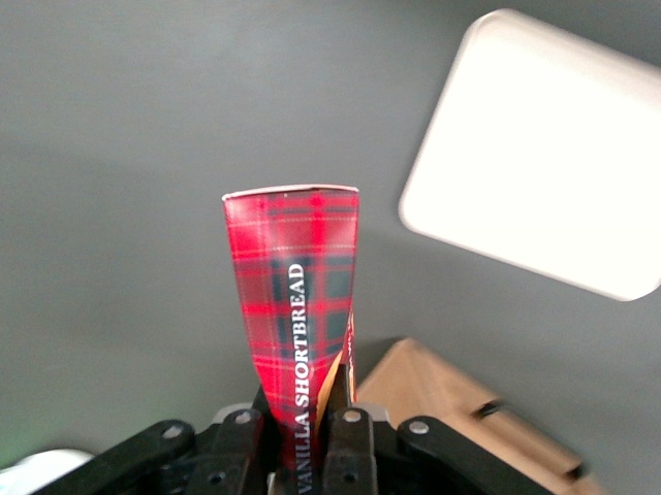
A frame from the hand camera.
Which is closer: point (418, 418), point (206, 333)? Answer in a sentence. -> The nearer to the camera, of point (418, 418) and point (206, 333), is point (418, 418).
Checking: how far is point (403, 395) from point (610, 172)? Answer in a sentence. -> Going straight from point (403, 395) to point (610, 172) covers 39.0 cm.
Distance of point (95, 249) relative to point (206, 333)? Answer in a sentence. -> The Euclidean distance from point (206, 333) to point (95, 249) measures 18.4 cm.
